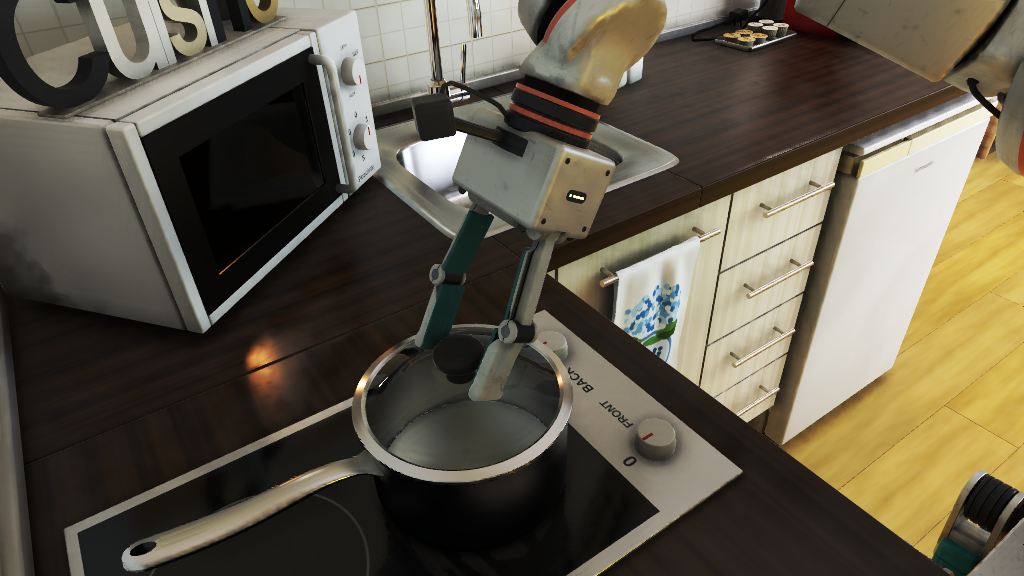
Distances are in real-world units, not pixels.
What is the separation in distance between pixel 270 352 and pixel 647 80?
3.403ft

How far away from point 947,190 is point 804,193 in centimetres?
54.2

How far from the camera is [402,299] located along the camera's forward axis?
0.828m

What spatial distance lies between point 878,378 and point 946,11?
158.5cm

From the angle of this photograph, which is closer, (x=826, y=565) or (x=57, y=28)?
(x=826, y=565)

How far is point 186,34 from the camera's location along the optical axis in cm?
79.6

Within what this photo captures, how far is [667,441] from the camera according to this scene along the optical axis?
1.967 ft

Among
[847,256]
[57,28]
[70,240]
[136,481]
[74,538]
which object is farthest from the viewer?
[847,256]

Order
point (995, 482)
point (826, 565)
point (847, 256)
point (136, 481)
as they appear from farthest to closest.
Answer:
point (847, 256)
point (995, 482)
point (136, 481)
point (826, 565)

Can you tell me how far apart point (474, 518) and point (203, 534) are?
0.619ft

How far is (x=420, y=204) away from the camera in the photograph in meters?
1.020

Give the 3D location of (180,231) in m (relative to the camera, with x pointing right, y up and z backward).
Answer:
(-0.348, 0.059, -0.703)

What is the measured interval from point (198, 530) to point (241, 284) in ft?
1.341

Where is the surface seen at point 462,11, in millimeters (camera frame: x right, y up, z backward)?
(-99, 555, -1344)

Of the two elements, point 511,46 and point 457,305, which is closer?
point 457,305

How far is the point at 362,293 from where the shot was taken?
842 mm

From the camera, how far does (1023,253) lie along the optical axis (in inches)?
96.32

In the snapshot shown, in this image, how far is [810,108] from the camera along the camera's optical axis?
1.286 meters

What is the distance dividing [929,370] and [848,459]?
19.14 inches

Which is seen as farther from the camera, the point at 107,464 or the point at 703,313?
the point at 703,313

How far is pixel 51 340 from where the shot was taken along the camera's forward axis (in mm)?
787

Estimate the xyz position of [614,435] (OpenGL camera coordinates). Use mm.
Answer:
(97, -139, -631)

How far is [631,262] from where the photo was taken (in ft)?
3.480
